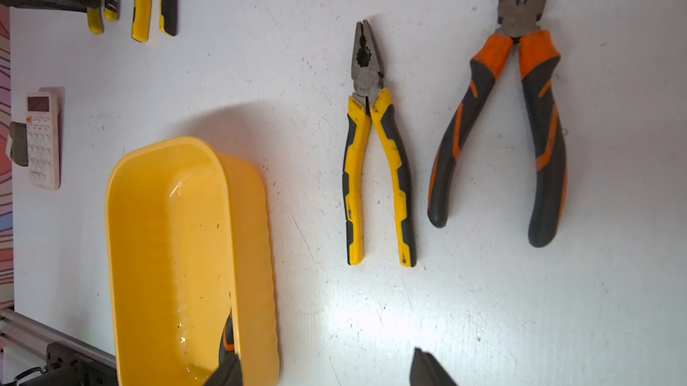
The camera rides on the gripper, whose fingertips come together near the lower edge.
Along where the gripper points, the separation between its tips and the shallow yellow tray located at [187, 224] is 8.8 inches.
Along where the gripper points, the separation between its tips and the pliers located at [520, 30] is 5.7 inches.
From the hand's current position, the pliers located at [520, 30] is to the right.
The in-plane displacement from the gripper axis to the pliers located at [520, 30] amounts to 4.5 inches right and 3.7 inches up.
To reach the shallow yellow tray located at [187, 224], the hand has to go left.
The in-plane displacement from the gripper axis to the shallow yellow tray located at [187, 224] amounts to 6.6 inches left and 3.3 inches down.
